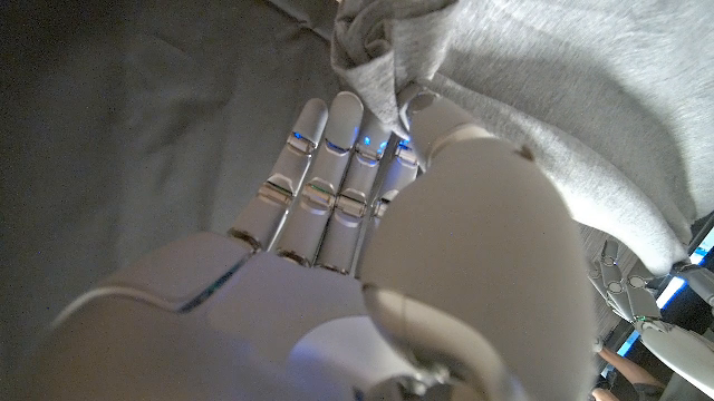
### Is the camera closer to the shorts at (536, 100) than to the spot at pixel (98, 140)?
Yes

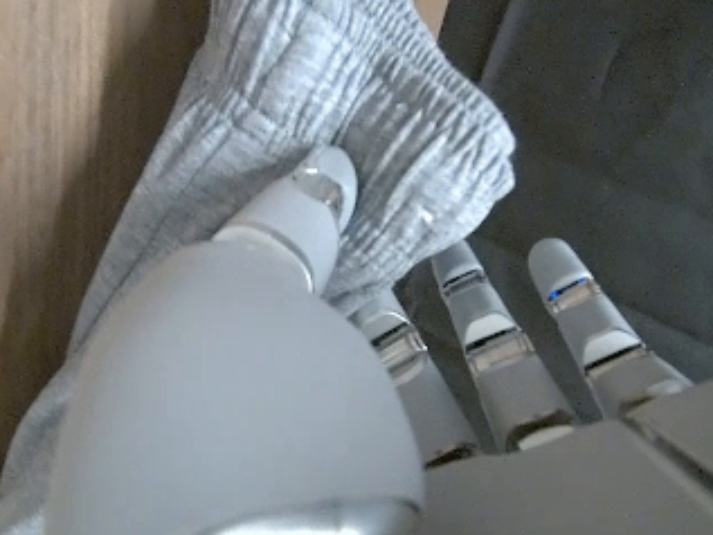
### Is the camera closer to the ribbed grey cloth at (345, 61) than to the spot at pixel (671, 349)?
Yes

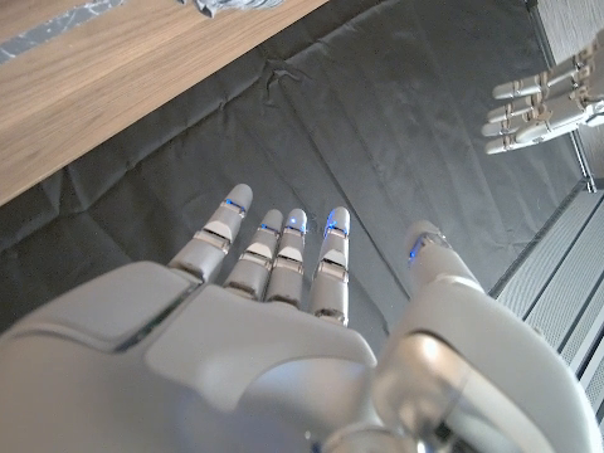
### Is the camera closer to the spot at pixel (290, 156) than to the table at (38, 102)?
No

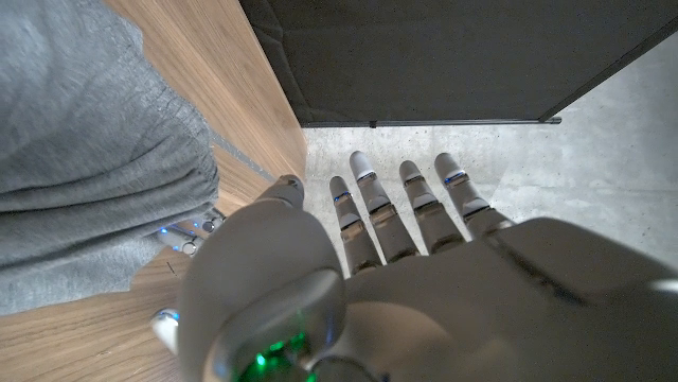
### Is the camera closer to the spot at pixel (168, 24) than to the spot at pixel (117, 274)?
No

